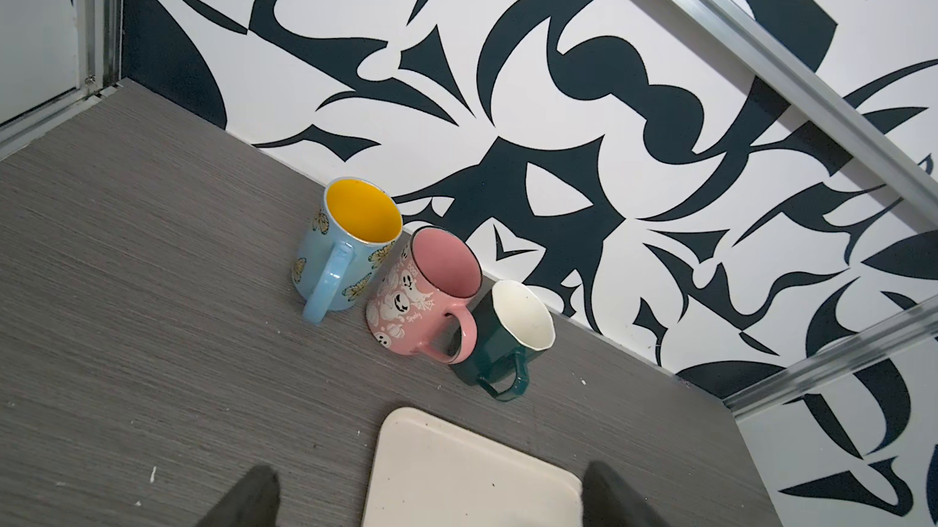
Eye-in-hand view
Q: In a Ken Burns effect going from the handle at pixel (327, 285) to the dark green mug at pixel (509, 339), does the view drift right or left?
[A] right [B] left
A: A
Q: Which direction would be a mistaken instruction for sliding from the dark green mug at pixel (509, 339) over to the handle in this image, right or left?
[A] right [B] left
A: A
